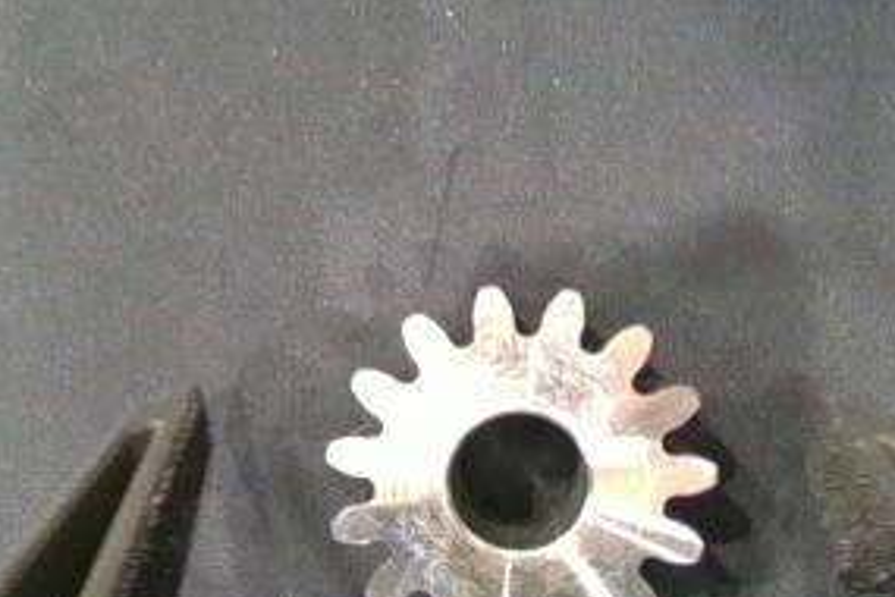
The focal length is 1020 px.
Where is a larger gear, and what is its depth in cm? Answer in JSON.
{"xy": [519, 466], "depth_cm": 13.1}
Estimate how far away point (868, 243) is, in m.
0.13
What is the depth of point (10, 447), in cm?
13.9
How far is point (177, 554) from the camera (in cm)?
10.8
